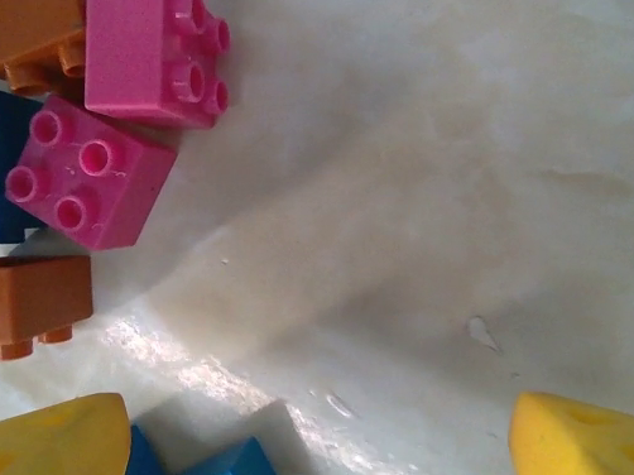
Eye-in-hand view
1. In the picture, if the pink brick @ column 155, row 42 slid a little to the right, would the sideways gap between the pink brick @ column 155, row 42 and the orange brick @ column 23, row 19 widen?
yes
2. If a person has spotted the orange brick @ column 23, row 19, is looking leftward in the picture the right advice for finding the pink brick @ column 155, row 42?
no
